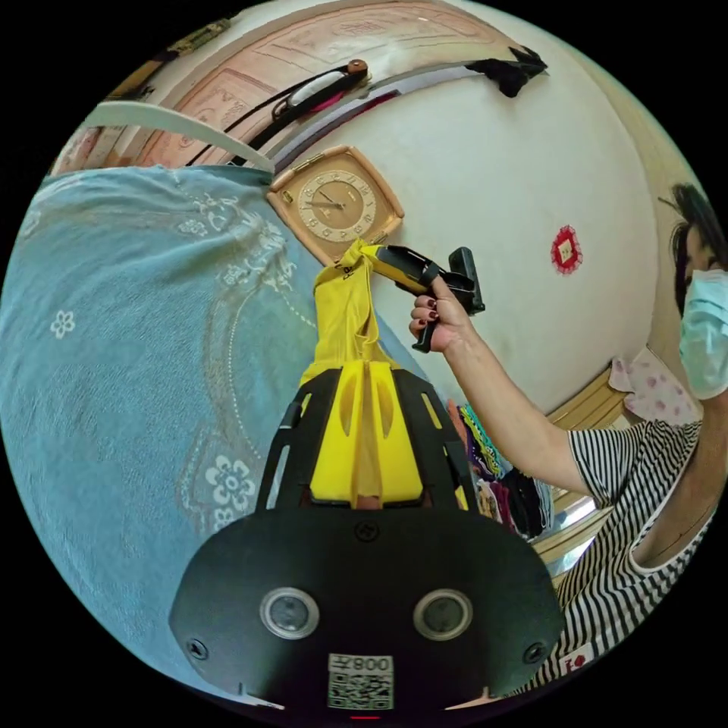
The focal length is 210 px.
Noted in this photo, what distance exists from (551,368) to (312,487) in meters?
2.152

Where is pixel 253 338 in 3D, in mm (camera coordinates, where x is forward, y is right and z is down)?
(279, -163, -45)

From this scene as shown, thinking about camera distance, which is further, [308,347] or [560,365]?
[560,365]

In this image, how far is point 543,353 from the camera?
1.353 m

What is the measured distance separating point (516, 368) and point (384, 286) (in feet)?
3.985

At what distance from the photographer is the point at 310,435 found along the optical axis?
0.078m

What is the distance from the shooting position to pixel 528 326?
3.915 ft

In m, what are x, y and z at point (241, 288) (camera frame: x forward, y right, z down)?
(0.301, -0.208, -0.134)

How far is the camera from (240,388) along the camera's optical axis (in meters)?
0.219

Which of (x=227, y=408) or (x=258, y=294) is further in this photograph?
(x=258, y=294)

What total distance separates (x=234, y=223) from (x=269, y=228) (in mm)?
176

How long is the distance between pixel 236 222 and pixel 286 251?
0.175 metres

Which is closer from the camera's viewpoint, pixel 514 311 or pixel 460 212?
pixel 460 212

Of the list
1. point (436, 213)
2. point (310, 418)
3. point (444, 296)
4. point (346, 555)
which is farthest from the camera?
point (436, 213)

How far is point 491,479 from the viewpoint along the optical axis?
124.5 cm

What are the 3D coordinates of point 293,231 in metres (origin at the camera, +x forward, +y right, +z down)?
(0.658, -0.273, -0.506)

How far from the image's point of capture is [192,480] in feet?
0.409

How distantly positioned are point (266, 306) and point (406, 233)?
2.705ft

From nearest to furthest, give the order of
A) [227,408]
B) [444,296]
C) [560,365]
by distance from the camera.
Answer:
1. [227,408]
2. [444,296]
3. [560,365]

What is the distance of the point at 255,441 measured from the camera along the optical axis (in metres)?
0.201

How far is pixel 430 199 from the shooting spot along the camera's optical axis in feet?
2.511

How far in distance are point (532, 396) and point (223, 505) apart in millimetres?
2293

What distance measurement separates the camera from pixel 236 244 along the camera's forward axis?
0.322 m
